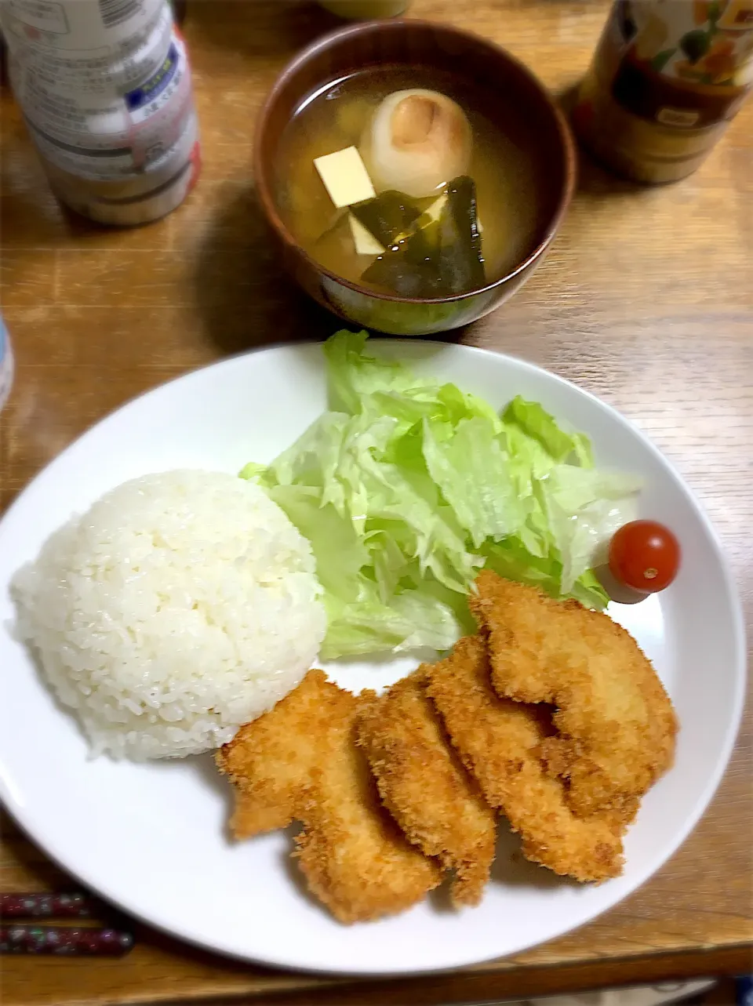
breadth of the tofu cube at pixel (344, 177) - 1.7 cm
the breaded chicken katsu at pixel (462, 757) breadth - 15.3 cm
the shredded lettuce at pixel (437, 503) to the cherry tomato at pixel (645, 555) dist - 7.8 cm
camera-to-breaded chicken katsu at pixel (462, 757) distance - 38.4 cm
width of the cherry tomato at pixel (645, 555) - 2.6 cm
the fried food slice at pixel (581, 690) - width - 4.6 cm
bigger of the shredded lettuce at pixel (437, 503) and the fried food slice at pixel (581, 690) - the shredded lettuce
